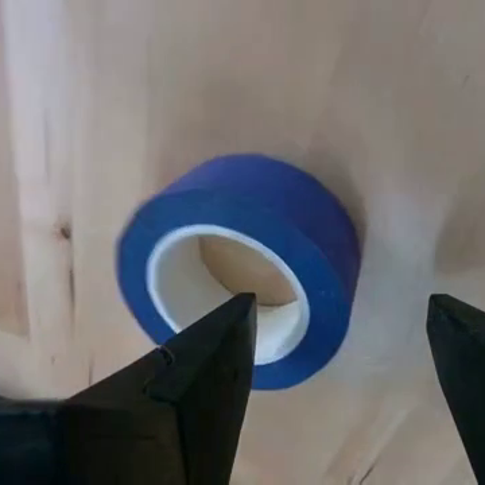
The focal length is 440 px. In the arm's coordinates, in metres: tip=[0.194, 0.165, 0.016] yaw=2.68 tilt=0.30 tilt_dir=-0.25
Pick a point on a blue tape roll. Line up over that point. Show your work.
Blue tape roll: pixel (326, 236)
Spot straight below the gripper: (349, 322)
Gap right in the image ≈ -0.006 m
Gap up in the image ≈ 0.023 m
Image right, in the arm's axes = (cos(yaw), sin(yaw)) = (cos(2.68), sin(2.68)) = (-0.895, 0.445)
Image up, in the arm's axes = (-sin(yaw), cos(yaw)) = (-0.445, -0.895)
Move = gap right · image right + gap up · image up = -0.006 · (-0.895, 0.445) + 0.023 · (-0.445, -0.895) = (-0.005, -0.023) m
New position = tip + move = (0.194, 0.165) + (-0.005, -0.023) = (0.189, 0.142) m
Distance to move = √((-0.005)² + (-0.023)²) = 0.024 m
Lined up before moving (within 0.02 m)? 0.024 ≥ 0.02, so no
